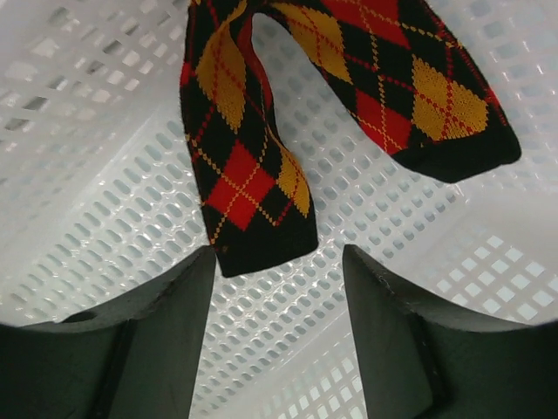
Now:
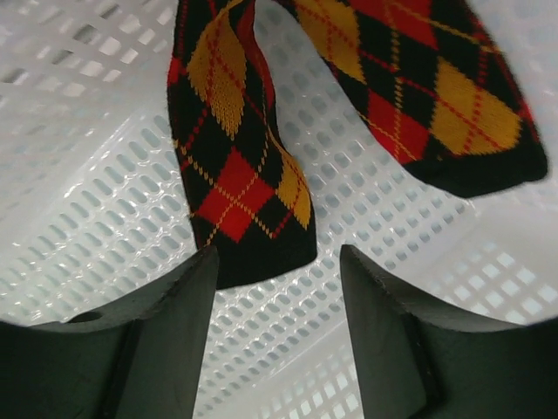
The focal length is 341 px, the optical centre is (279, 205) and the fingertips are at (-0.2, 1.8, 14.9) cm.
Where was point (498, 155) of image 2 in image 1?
[471, 138]
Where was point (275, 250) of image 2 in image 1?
[279, 237]
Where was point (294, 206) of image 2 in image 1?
[294, 196]
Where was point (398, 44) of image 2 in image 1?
[376, 46]
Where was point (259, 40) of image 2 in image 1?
[257, 50]
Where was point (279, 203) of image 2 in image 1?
[280, 193]
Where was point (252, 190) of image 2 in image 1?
[255, 180]
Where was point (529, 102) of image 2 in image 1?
[495, 89]
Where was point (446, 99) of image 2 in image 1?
[423, 91]
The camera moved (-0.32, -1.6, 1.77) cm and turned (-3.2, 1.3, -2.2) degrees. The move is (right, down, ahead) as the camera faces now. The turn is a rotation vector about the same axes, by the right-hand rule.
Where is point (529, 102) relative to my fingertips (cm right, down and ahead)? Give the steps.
Match in image 1: (495, 89)
Lens distortion: small
Without the rotation = (495, 89) rotated by (3.2, -1.3, 2.2) degrees = (493, 78)
Disparity in x = 493 - 529 = -36 px
Pixels from centre = 493 - 279 = 214 px
Depth = (focal length * move right - pixels from centre * move ahead) / disparity = (341 * (-0.32) - 214 * 1.77) / (-36) = (-109.12 - 378.78) / (-36) = -487.9 / (-36) = 13.6 cm
Right of the camera = (x - centre x) * depth / focal length = (529 - 279) * 13.6 / 341 = 10.0 cm
Down from the camera = (y - centre y) * depth / focal length = (102 - 205) * 13.6 / 341 = -4.1 cm
From the fingertips = (right, down, depth) - fingertips = (10.0, -4.1, 13.6) - (-0.2, 1.8, 14.9) = (10.2, -5.9, -1.3) cm
Between the fingers? no
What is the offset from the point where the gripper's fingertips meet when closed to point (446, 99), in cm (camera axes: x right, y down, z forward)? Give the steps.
Match in image 1: (423, 91)
Lens distortion: small
Without the rotation = (423, 91) rotated by (3.2, -1.3, 2.2) degrees = (421, 76)
Disparity in x = 421 - 446 = -25 px
Pixels from centre = 421 - 279 = 142 px
Depth = (focal length * move right - pixels from centre * move ahead) / disparity = (341 * (-0.32) - 142 * 1.77) / (-25) = (-109.12 - 251.34) / (-25) = -360.46 / (-25) = 14.4 cm
Right of the camera = (x - centre x) * depth / focal length = (446 - 279) * 14.4 / 341 = 7.1 cm
Down from the camera = (y - centre y) * depth / focal length = (99 - 205) * 14.4 / 341 = -4.5 cm
From the fingertips = (right, down, depth) - fingertips = (7.1, -4.5, 14.4) - (-0.2, 1.8, 14.9) = (7.3, -6.3, -0.5) cm
Between the fingers? no
